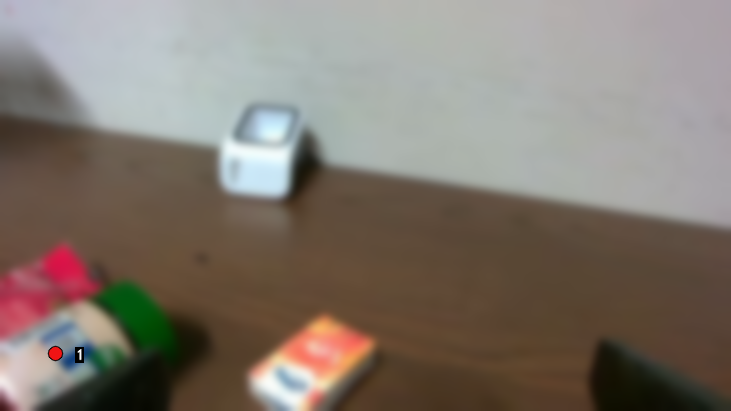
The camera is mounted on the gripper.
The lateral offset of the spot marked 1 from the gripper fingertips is 17 cm left.
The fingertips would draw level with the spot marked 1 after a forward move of 10 cm.
